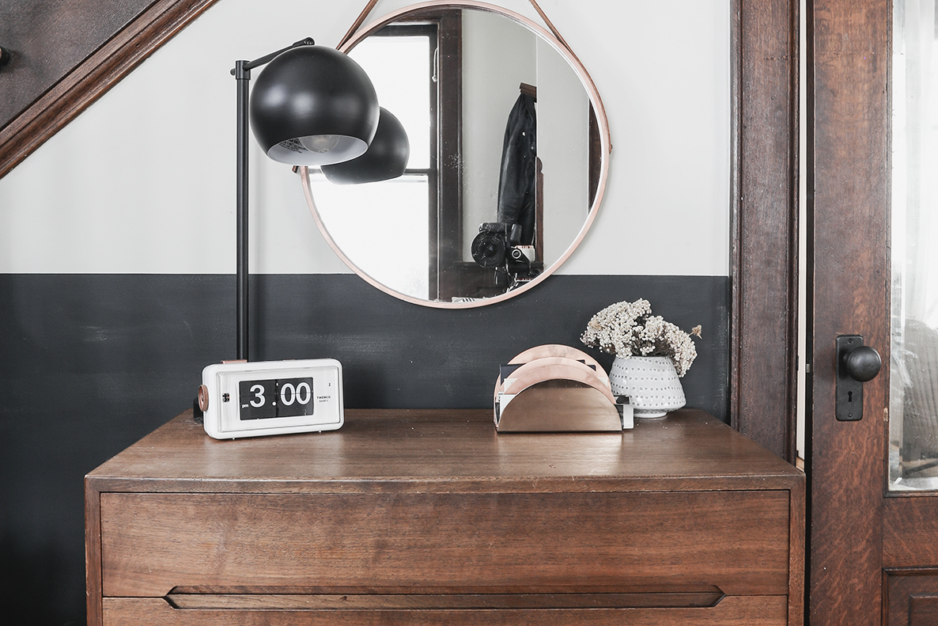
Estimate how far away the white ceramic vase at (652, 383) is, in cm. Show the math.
Edges: (611, 387), (682, 387)
Real size ≈ 12.9 cm
Apparent size = 682 − 611 = 71 px
Focal length ≈ 990 px
Distance from the camera = focal length × real size / apparent size = 990 × 12.9 / 71 = 179.9 cm
